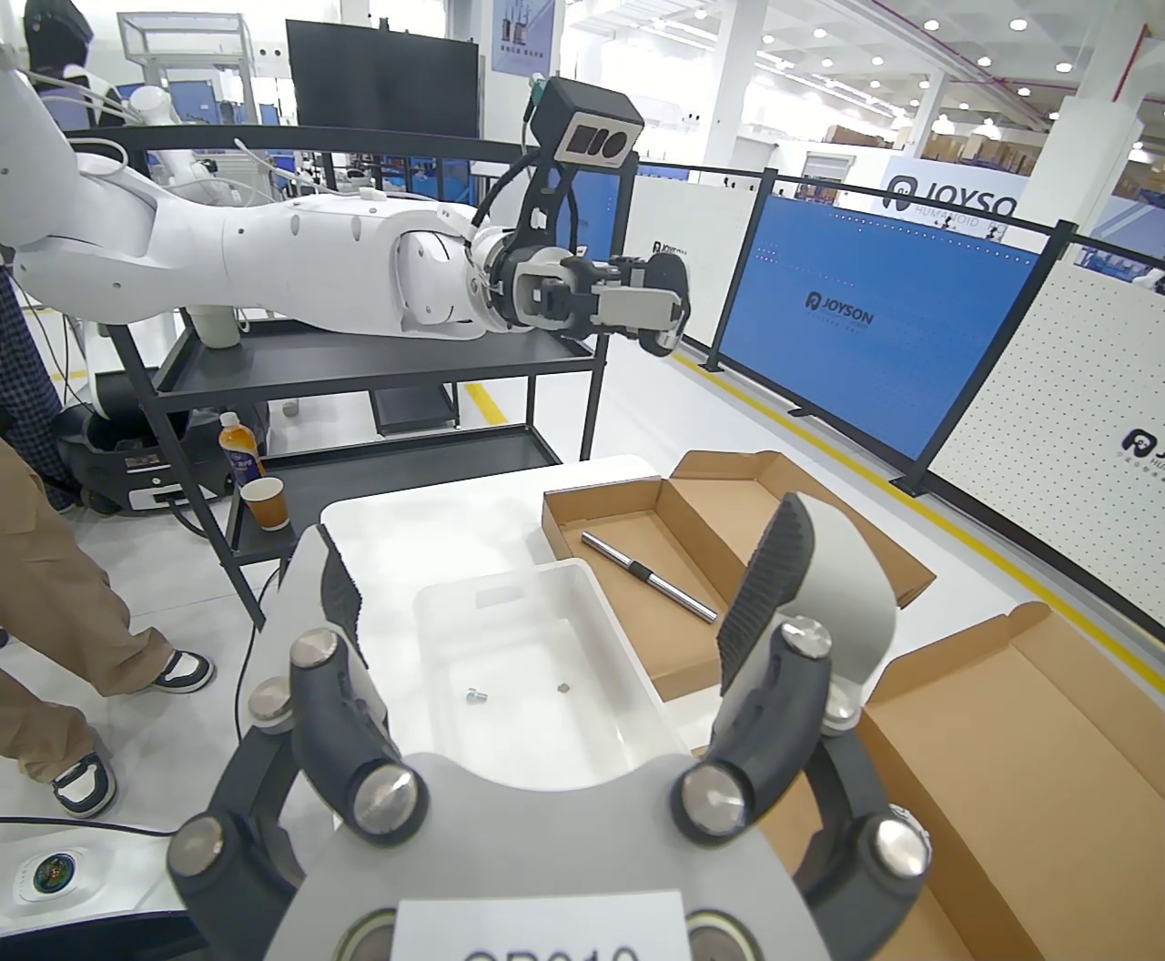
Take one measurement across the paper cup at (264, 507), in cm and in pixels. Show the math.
Real size ≈ 9.7 cm
Opposite edges: (260, 478), (268, 530)
Apparent size = √((268 − 260)² + (530 − 478)²) = 53 px
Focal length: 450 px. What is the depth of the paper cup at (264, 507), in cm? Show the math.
Depth = focal length × real size ÷ apparent size = 450 × 9.7 ÷ 53 = 82.4 cm
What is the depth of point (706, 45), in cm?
359.5
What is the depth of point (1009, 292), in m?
1.408
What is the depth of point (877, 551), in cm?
60.7
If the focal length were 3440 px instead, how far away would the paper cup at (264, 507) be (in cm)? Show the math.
Depth = focal length × real size ÷ apparent size = 3440 × 9.7 ÷ 53 = 629.6 cm
